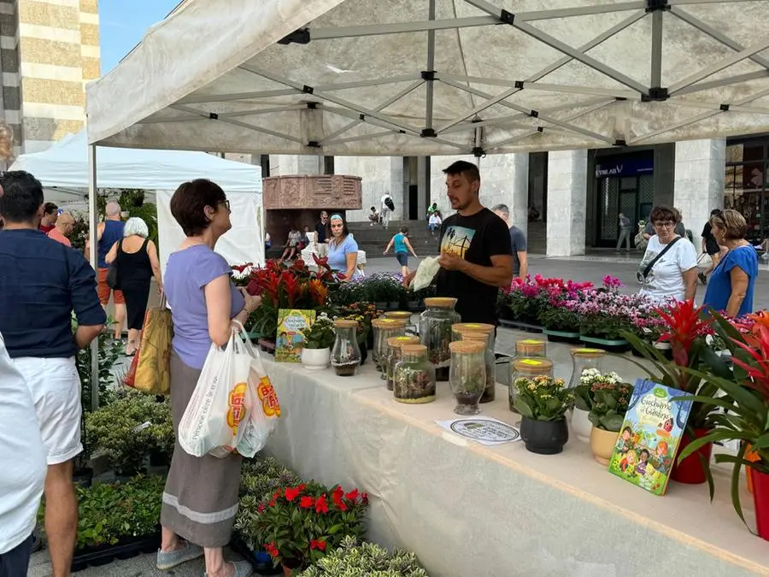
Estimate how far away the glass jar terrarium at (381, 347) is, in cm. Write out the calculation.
Edge pixels: (383, 317), (383, 378)
Actual span: about 27.2 cm
Span in pixels = 378 - 317 = 61 px
Focal length: about 610 px
Depth = focal length * actual span / span in pixels = 610 * 27.2 / 61 = 272.0 cm
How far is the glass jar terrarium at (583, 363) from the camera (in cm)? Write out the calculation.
Edge pixels: (574, 347), (574, 387)
Actual span: about 13.3 cm
Span in pixels = 387 - 347 = 40 px
Depth = focal length * actual span / span in pixels = 610 * 13.3 / 40 = 202.8 cm
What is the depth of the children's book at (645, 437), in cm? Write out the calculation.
Edge pixels: (666, 385), (635, 484)
Actual span: about 27.4 cm
Span in pixels = sqrt((666 - 635)^2 + (484 - 385)^2) = 104 px
Depth = focal length * actual span / span in pixels = 610 * 27.4 / 104 = 160.7 cm
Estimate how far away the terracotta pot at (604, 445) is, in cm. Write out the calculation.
Edge pixels: (607, 430), (598, 462)
Actual span: about 9.7 cm
Span in pixels = sqrt((607 - 598)^2 + (462 - 430)^2) = 33 px
Depth = focal length * actual span / span in pixels = 610 * 9.7 / 33 = 179.3 cm
